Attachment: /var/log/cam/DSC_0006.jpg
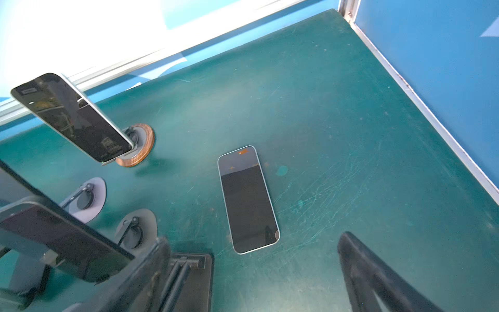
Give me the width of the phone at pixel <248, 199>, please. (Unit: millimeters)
73
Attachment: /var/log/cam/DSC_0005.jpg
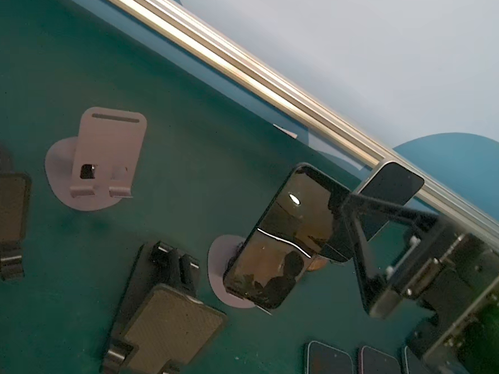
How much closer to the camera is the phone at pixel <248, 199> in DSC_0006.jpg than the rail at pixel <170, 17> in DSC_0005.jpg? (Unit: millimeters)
185
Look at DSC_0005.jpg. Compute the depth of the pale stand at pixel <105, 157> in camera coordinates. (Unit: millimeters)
345
